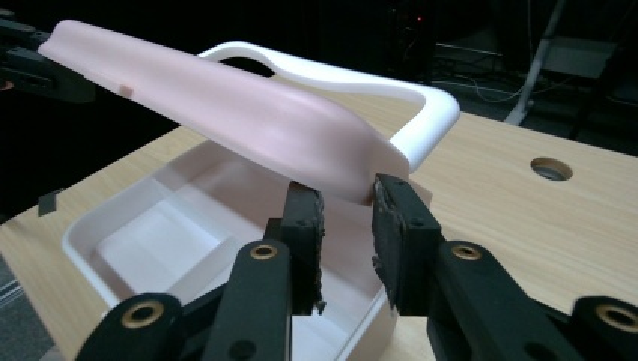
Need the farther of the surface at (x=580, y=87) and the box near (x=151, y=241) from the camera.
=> Farther: the surface at (x=580, y=87)
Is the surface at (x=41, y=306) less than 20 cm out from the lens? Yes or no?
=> No.
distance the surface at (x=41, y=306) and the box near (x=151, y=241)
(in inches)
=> Best guess: 7.5 in.
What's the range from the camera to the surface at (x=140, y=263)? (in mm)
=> Roughly 245 mm from the viewpoint.
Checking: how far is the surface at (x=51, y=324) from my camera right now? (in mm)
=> 321 mm.
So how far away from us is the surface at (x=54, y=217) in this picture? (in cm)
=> 43.6 cm from the camera.
